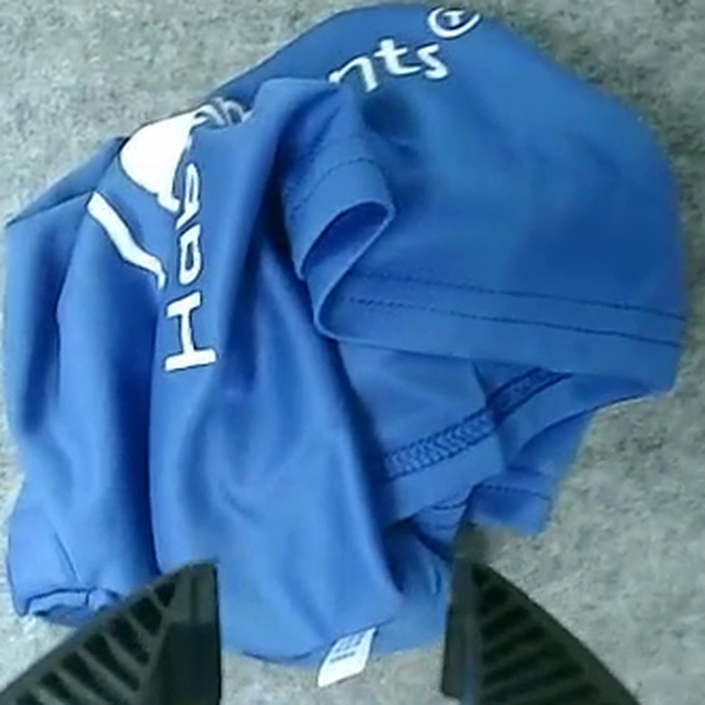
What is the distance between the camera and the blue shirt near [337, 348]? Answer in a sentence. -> I'd say 23.2 cm.
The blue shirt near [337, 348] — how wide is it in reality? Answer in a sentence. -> I'd say 17.8 cm.
